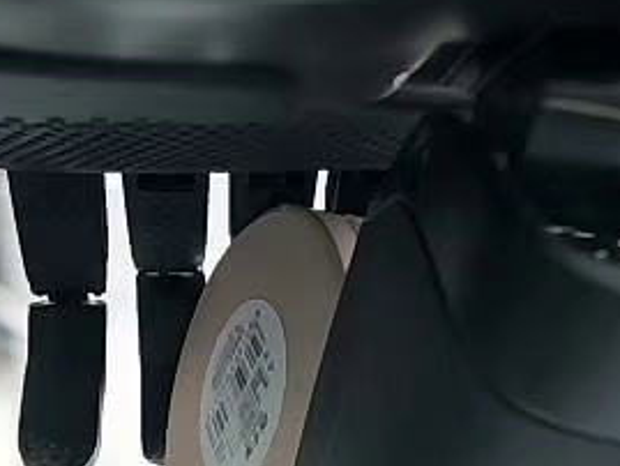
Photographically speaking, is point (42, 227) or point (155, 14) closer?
point (155, 14)

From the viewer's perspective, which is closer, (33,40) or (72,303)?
(33,40)

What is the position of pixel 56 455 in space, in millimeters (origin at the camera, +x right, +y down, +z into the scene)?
(-54, 48, 141)

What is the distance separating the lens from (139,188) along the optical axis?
151mm

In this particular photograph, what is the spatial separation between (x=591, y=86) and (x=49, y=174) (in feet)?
0.345

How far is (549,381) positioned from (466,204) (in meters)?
0.017

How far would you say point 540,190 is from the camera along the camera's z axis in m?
0.062

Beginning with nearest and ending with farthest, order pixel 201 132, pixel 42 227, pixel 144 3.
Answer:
pixel 144 3 < pixel 201 132 < pixel 42 227

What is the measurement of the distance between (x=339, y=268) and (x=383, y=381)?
0.118ft

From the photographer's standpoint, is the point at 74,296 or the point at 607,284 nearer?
the point at 607,284

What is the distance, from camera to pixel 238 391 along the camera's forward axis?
0.124 meters

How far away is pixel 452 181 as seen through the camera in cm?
6.6

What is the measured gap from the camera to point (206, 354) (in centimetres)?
13.9

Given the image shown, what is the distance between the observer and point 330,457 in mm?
77

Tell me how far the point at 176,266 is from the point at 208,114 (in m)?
0.097

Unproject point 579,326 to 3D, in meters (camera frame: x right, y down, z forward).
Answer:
(0.021, 0.008, 0.058)

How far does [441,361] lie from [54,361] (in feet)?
0.346

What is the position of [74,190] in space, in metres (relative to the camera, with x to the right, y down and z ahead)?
(-0.048, -0.009, 0.139)

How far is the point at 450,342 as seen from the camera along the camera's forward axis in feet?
0.211

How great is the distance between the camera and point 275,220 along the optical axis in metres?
0.123

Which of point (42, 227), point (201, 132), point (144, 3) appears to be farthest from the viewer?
point (42, 227)

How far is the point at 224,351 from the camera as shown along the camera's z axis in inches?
5.19
